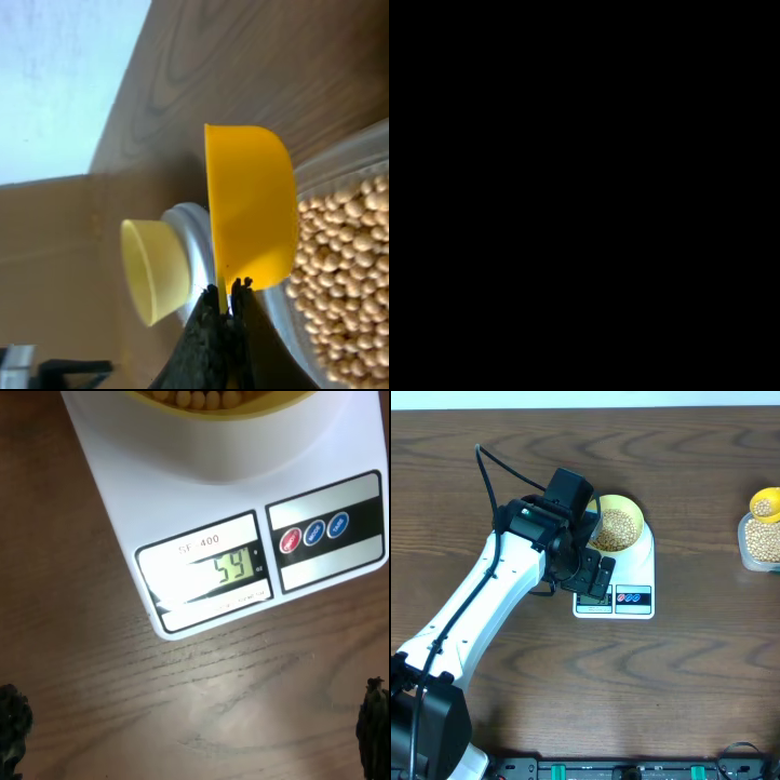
The camera's distance to the distant bowl near (150,269) comes out to 34.3 centimeters.
Pixel (230,91) is at a depth of 31.8 centimeters.
The camera is separated from pixel (381,56) by 17.9 centimeters.
Between pixel (230,91) and the distant bowl near (150,269), the distance is 18.5 centimeters.
The camera's distance to pixel (359,210) comes out to 14.6 centimeters.
The z-distance from the camera to pixel (353,238) is 15.1 centimeters.
Comparing how far pixel (365,214) and pixel (143,284) are from the camera, the farther is pixel (143,284).
The distance from the camera to pixel (79,93) is 65.1 centimeters.
